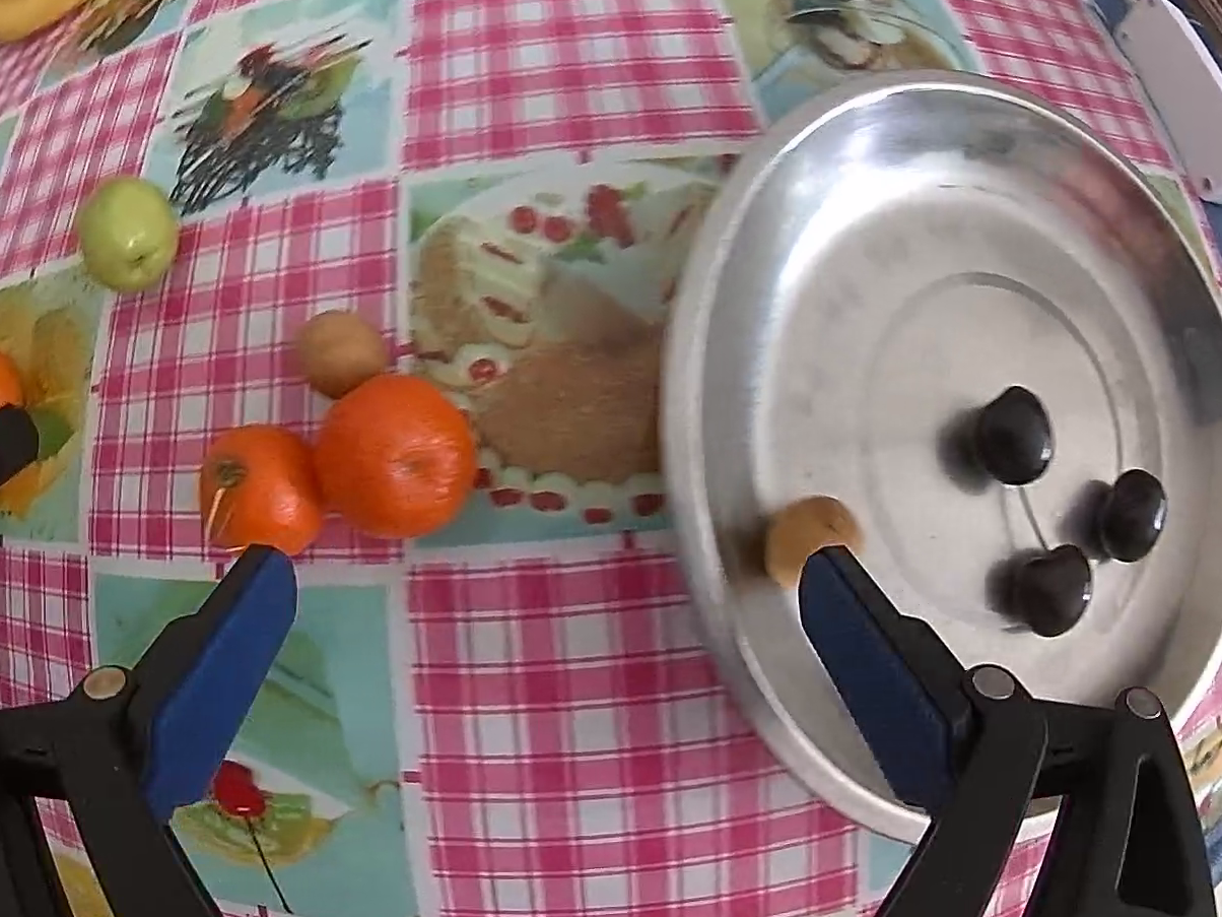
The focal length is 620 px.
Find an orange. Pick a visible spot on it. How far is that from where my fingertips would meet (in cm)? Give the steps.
Where the fingertips would meet: pixel (548, 547), depth ≈ 12.9 cm
Orange: pixel (396, 459), depth ≈ 13.8 cm
Forward = object depth - fingertip depth = 13.8 - 12.9 = 0.9 cm
Right of the fingertips ≈ -3.5 cm
Down from the fingertips ≈ -1.7 cm
Straight-line distance = √(forward² + right² + down²) = √(0.9² + (-3.5)² + (-1.7)²) = 4.0 cm
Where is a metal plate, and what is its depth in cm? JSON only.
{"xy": [927, 244], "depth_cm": 17.3}
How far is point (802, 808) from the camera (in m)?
0.131
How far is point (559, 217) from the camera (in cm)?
18.8
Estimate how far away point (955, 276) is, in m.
0.170
